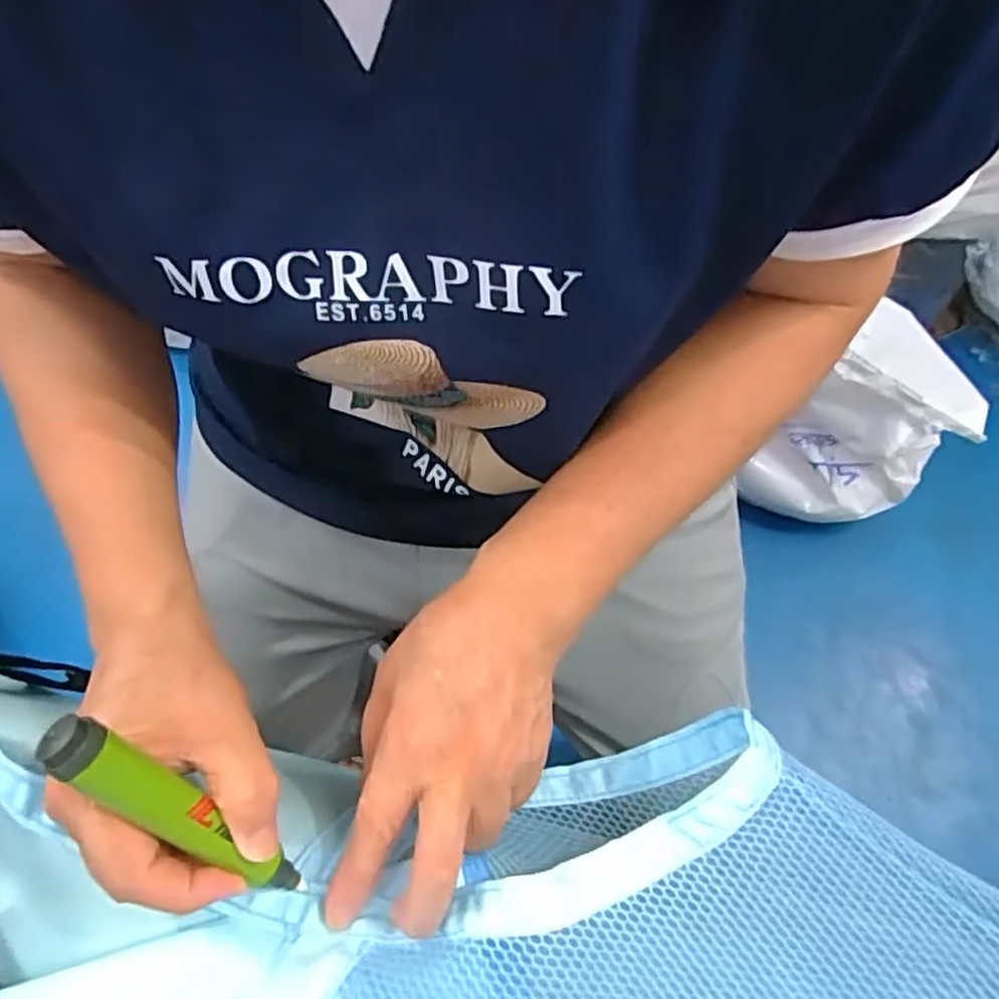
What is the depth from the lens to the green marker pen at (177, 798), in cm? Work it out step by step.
Edge pixels: (44, 732), (299, 884)
True size across the line of sight ≈ 10.3 cm
Apparent size = √((299 - 44)² + (884 - 732)²) = 297 px
Focal length ≈ 730 px
Distance from the camera = focal length · true size / apparent size = 730 · 10.3 / 297 = 25.3 cm
